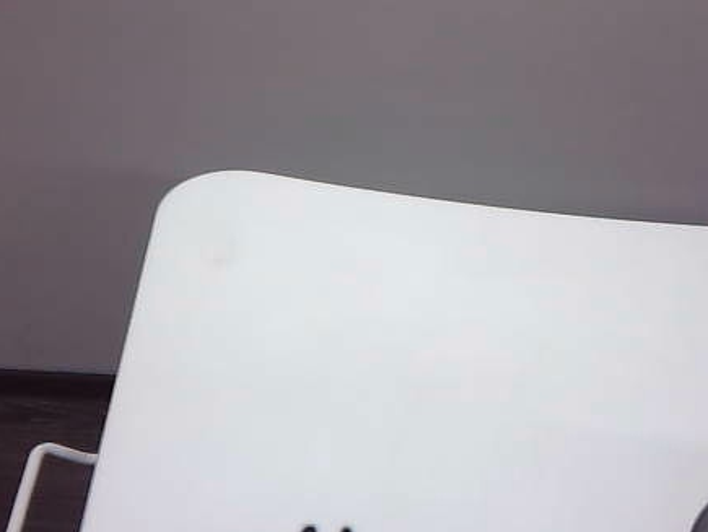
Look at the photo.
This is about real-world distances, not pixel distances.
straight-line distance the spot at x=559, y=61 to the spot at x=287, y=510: 62.7 centimetres
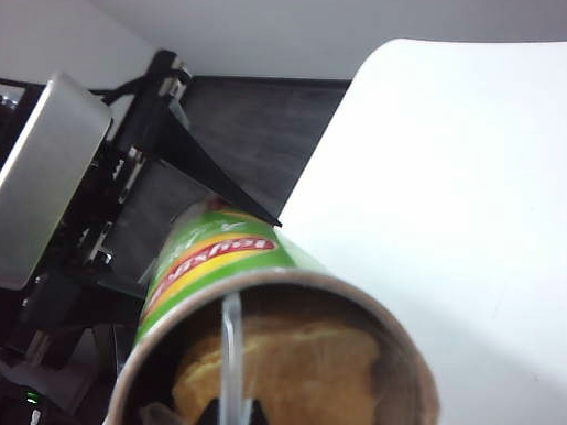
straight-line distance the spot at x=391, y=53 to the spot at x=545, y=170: 29.1 centimetres
